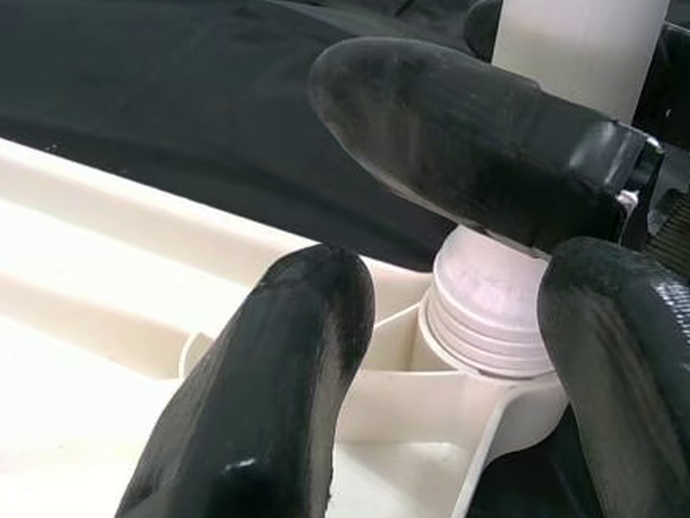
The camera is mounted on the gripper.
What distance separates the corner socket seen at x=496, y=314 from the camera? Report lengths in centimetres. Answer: 17.1
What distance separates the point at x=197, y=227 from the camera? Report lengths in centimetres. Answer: 23.7
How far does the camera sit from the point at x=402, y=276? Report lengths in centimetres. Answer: 20.8
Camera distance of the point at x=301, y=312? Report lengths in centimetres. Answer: 7.3
